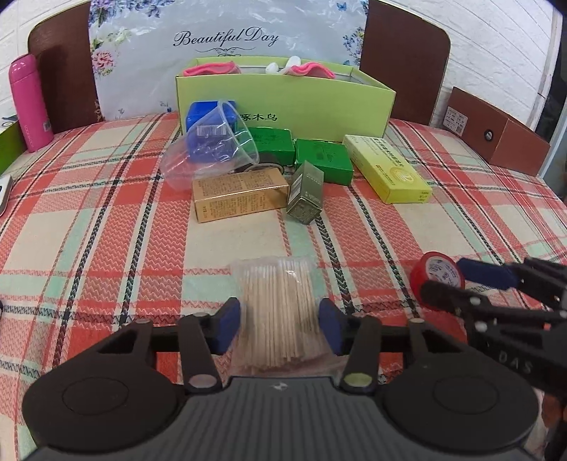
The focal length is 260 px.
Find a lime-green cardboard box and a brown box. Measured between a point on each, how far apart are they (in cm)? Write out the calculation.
Lime-green cardboard box: pixel (325, 109), depth ≈ 30.2 cm
Brown box: pixel (237, 194), depth ≈ 21.2 cm
Difference in the image plane ≈ 15.8 cm
Depth difference = 30.2 - 21.2 = 9.0 cm
Distance = √(difference in the image plane² + depth difference²) = √(15.8² + 9.0²) = 18.2 cm
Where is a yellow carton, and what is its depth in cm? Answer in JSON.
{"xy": [396, 183], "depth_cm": 25.7}
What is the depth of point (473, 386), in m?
0.047
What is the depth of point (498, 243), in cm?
24.3
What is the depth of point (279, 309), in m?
0.155
